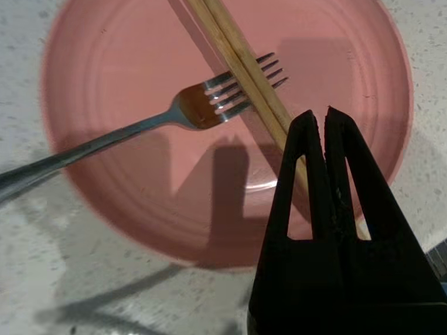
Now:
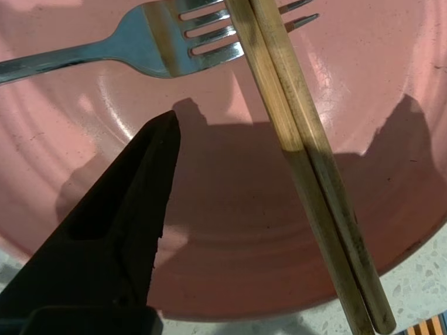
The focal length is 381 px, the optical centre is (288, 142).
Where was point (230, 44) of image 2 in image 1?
[240, 102]
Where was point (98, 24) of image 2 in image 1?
[158, 105]
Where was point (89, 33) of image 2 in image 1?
[153, 111]
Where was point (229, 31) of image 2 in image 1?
[239, 95]
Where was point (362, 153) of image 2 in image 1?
hidden
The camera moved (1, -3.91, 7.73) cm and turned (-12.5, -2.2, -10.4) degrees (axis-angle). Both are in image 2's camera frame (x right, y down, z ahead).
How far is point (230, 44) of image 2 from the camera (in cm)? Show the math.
Same point in image 1: (240, 102)
Lens distortion: small
Without the rotation = (240, 102) rotated by (12.5, 2.2, 10.4) degrees = (269, 8)
Parallax in x = 269 - 230 = 39 px
Pixels from centre = 269 - 288 = -19 px
Depth = (focal length * move right - pixels from centre * move ahead) / parallax = (381 * 1 - (-19) * 7.73) / 39 = (381 - (-146.87)) / 39 = 527.87 / 39 = 13.5 cm
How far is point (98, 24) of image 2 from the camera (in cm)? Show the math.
Same point in image 1: (158, 105)
Lens distortion: small
Without the rotation = (158, 105) rotated by (12.5, 2.2, 10.4) degrees = (185, -4)
Parallax in x = 185 - 98 = 87 px
Pixels from centre = 185 - 288 = -103 px
Depth = (focal length * move right - pixels from centre * move ahead) / parallax = (381 * 1 - (-103) * 7.73) / 87 = (381 - (-796.19)) / 87 = 1177.19 / 87 = 13.5 cm
